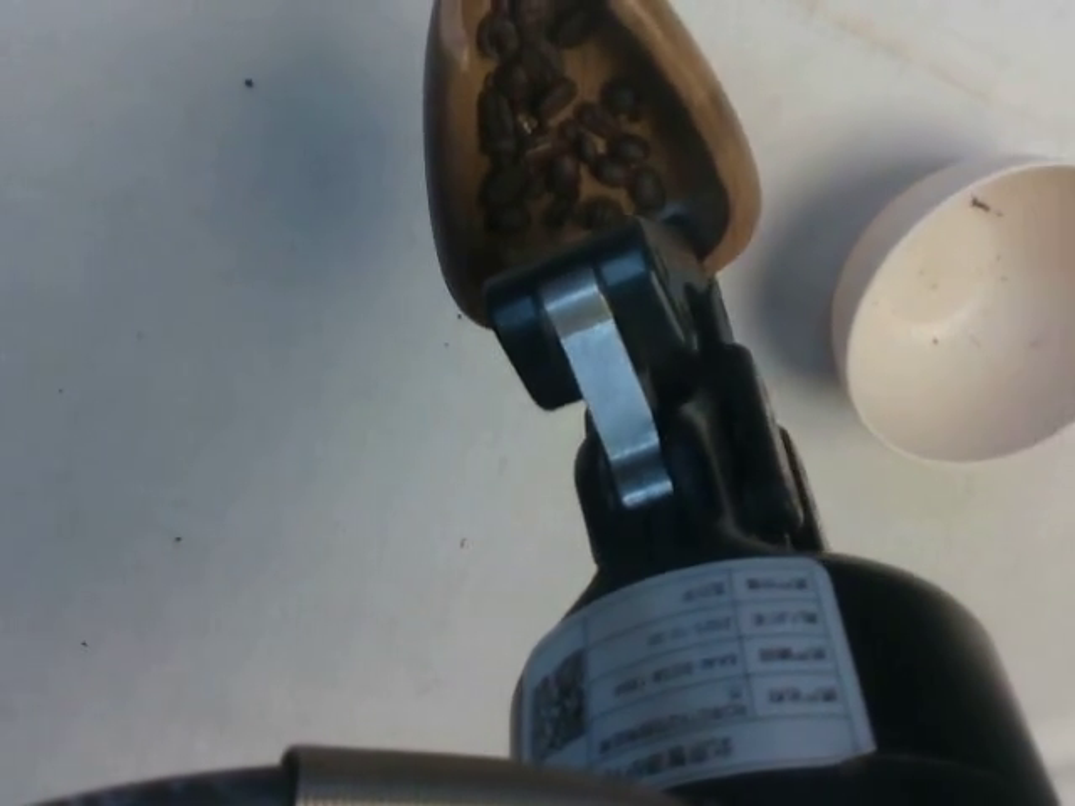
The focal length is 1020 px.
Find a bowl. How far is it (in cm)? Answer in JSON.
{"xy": [953, 306], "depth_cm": 41.6}
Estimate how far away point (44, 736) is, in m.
0.460
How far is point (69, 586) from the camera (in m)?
0.422
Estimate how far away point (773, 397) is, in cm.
42.9
